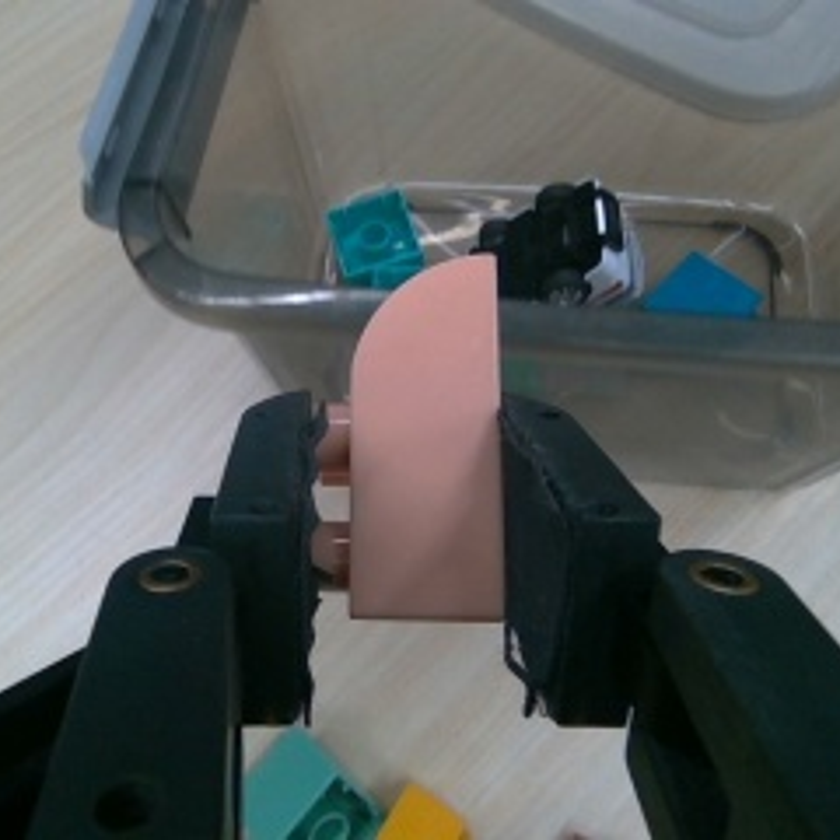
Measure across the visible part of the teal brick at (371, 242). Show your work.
True size ≈ 3.5 cm
Opposite edges: (334, 252), (419, 231)
Apparent size = √((419 − 334)² + (252 − 231)²) = 88 px
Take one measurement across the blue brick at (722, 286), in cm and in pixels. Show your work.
True size ≈ 3.3 cm
Opposite edges: (661, 280), (758, 290)
Apparent size = √((758 − 661)² + (290 − 280)²) = 98 px
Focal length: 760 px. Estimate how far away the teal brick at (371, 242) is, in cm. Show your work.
Depth = focal length × true size ÷ apparent size = 760 × 3.5 ÷ 88 = 30.2 cm
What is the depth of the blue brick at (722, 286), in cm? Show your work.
Depth = focal length × true size ÷ apparent size = 760 × 3.3 ÷ 98 = 25.6 cm
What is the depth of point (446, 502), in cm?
10.5
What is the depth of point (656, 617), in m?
0.072
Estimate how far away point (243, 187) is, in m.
0.244
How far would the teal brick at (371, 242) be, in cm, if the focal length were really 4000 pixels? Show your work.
Depth = focal length × true size ÷ apparent size = 4000 × 3.5 ÷ 88 = 159.1 cm
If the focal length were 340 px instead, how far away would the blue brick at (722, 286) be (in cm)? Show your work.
Depth = focal length × true size ÷ apparent size = 340 × 3.3 ÷ 98 = 11.4 cm
